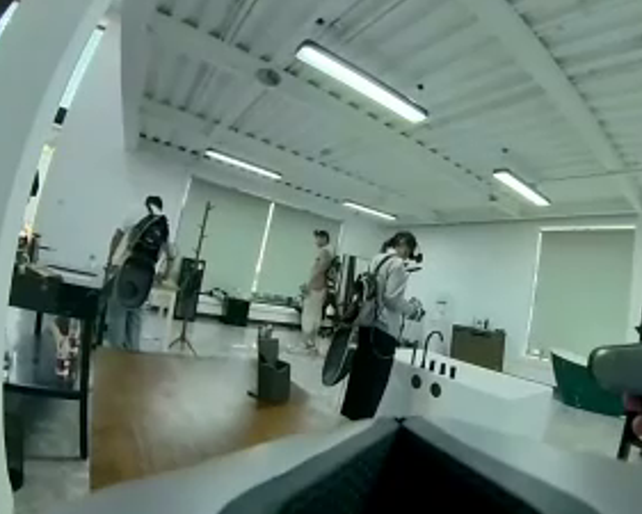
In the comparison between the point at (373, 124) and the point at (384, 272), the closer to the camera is the point at (384, 272).
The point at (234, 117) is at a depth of 4.15m.
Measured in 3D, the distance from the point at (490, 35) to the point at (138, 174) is 5.47m.
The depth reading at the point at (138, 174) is 5.45m.
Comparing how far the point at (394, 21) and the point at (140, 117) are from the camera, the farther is the point at (140, 117).
